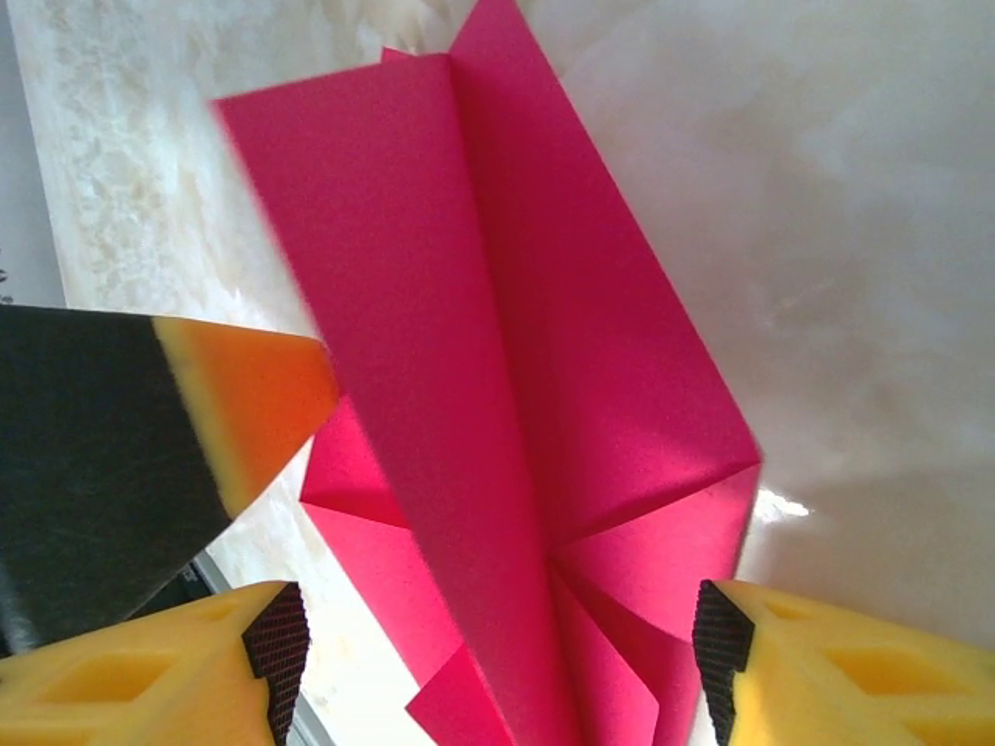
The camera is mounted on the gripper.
The end effector points straight at the paper located at (513, 387) after shifting 3 mm right and 18 mm up.
